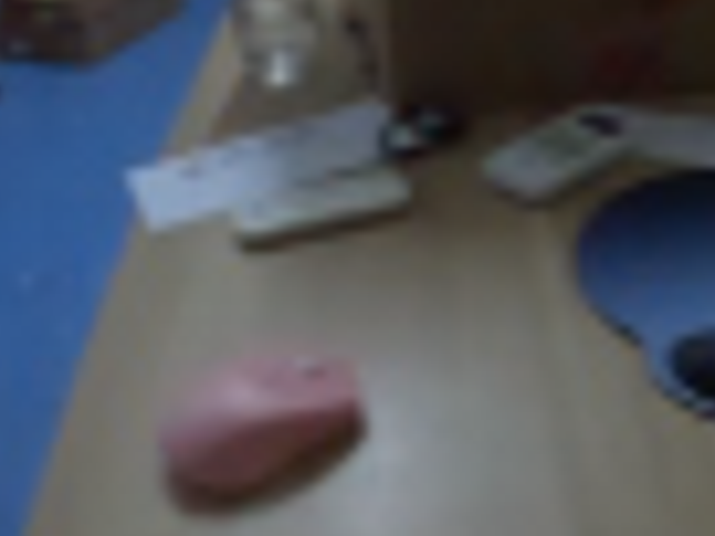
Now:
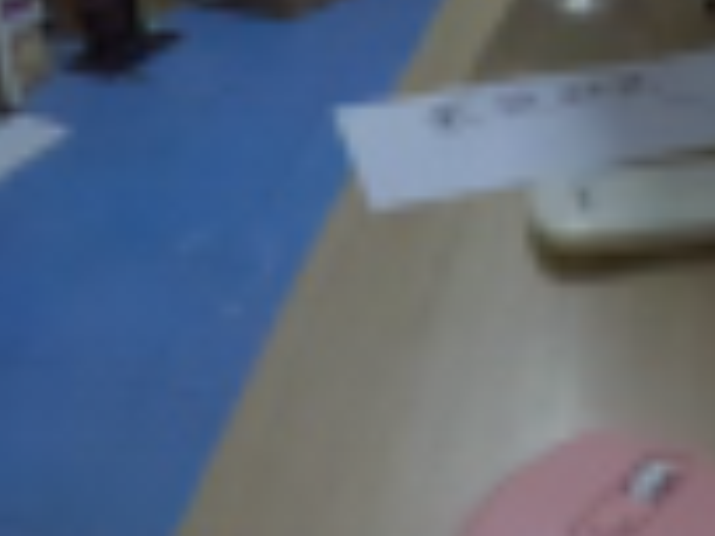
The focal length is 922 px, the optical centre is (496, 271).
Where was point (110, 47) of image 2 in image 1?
out of view
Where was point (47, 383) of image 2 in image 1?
out of view
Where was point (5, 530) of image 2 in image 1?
out of view
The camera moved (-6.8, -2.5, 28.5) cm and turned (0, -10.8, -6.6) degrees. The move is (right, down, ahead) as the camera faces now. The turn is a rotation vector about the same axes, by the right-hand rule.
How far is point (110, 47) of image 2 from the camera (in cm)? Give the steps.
Match in image 1: out of view, so can't triangulate
Estimated depth ≈ 232.0 cm
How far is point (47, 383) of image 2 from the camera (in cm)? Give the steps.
Match in image 1: out of view, so can't triangulate
Estimated depth ≈ 134.2 cm
